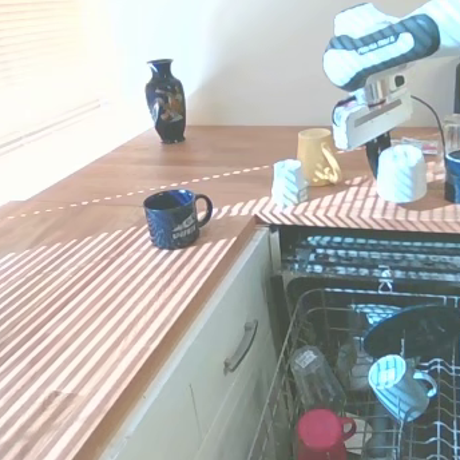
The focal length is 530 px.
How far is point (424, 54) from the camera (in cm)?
76.2
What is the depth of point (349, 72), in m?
0.875
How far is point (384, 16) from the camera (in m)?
0.938
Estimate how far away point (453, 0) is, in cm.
71.7
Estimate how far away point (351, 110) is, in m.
1.017
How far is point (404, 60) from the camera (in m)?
0.788
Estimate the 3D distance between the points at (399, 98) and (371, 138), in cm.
10.7
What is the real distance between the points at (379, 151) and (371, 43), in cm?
31.5
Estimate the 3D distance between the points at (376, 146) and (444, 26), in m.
0.380
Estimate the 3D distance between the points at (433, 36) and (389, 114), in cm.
34.9
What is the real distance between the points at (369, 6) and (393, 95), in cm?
18.5
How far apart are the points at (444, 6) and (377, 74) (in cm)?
19.4
